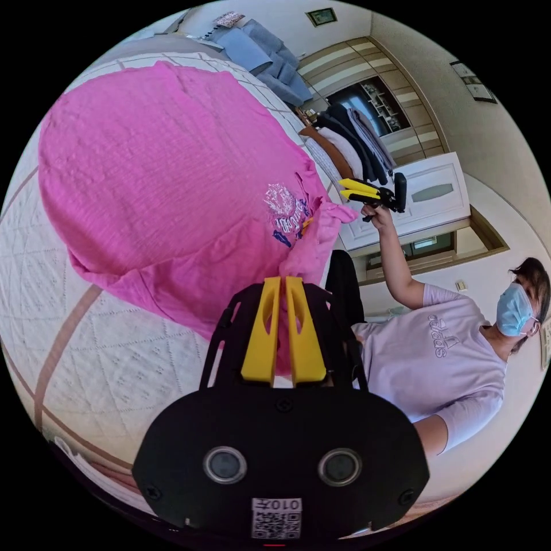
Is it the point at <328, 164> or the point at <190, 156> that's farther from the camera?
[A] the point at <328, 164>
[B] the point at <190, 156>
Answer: [A]
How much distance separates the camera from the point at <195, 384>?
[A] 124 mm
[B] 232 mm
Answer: [A]
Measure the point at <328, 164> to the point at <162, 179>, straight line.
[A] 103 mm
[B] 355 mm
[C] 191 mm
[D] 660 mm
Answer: [D]
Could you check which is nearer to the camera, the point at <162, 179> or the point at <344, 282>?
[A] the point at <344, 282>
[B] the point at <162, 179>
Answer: [B]
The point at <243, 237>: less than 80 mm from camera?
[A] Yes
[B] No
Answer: [B]
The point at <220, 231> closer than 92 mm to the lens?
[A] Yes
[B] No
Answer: [B]
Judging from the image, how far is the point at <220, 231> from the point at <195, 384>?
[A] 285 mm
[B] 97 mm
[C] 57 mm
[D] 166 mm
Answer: [D]
